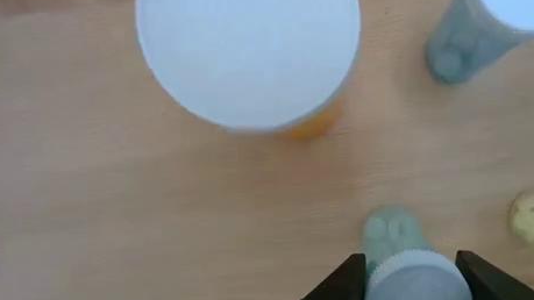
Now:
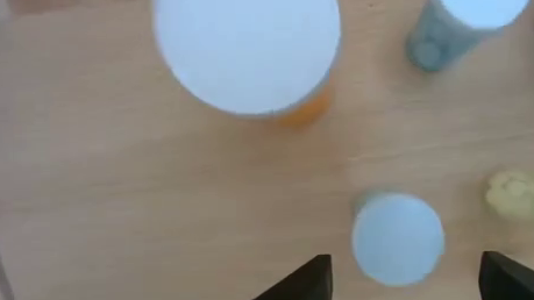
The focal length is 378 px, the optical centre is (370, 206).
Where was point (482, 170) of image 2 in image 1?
[507, 192]
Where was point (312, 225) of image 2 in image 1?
[317, 252]
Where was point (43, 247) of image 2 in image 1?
[14, 275]
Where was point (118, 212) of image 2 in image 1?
[99, 236]
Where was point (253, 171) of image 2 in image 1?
[251, 192]
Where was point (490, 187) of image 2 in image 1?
[517, 212]
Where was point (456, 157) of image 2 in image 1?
[479, 177]
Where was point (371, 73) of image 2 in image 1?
[385, 84]
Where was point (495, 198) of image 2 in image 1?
[523, 224]
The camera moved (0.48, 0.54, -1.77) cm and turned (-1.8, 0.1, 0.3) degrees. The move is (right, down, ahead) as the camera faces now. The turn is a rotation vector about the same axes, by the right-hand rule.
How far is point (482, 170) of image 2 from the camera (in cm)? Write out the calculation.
In image 1: (507, 192)
Lens distortion: small
Without the rotation = (507, 192) rotated by (1.8, -0.1, -0.3) degrees = (506, 179)
Parallax in x = 506 - 482 = 24 px
Pixels from centre = 506 - 370 = 136 px
Depth = (focal length * move right - pixels from centre * move ahead) / parallax = (378 * 0.48 - 136 * (-1.77)) / 24 = (181.44 - (-240.72)) / 24 = 422.16 / 24 = 17.6 cm
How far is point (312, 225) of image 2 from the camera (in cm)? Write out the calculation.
In image 1: (317, 252)
Lens distortion: small
Without the rotation = (317, 252) rotated by (1.8, -0.1, -0.3) degrees = (317, 240)
Parallax in y = 240 - 225 = 15 px
Pixels from centre = 240 - 206 = 34 px
Depth = (focal length * move down - pixels from centre * move ahead) / parallax = (378 * 0.54 - 34 * (-1.77)) / 15 = (204.12 - (-60.18)) / 15 = 264.3 / 15 = 17.6 cm
